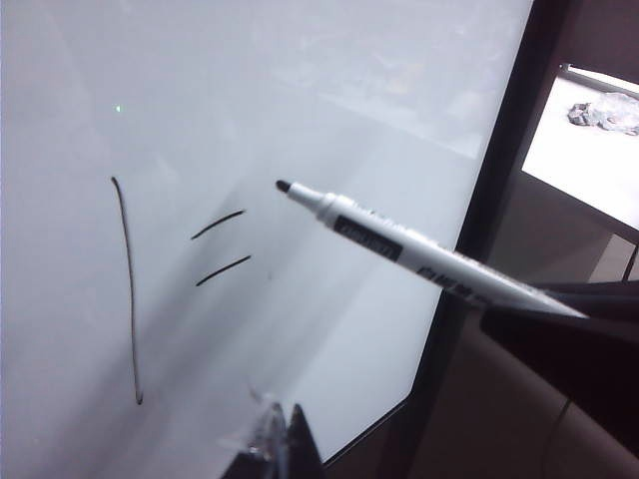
> Quick one: fingertip distance to the marker pen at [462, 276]?
96 mm
